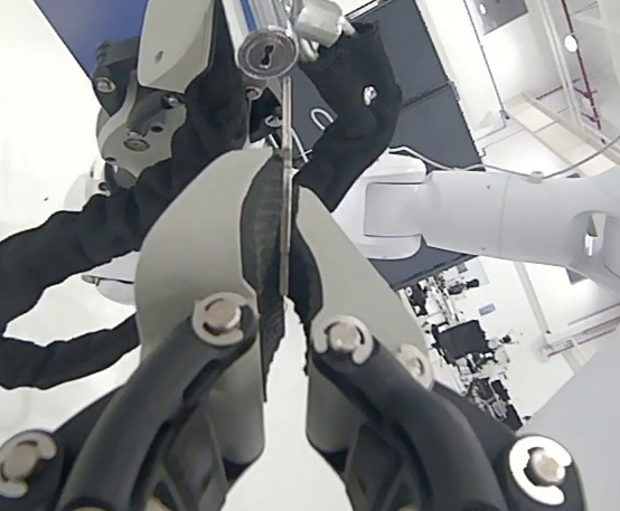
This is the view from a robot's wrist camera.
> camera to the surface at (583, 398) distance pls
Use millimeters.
375 millimeters
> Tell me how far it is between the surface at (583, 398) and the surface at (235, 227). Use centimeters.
34.8 centimeters
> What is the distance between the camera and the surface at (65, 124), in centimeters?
55.8 centimeters
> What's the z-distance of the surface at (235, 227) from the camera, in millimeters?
108 millimeters
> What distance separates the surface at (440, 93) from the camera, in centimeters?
401.3 centimeters
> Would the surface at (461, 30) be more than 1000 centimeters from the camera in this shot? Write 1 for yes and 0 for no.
0
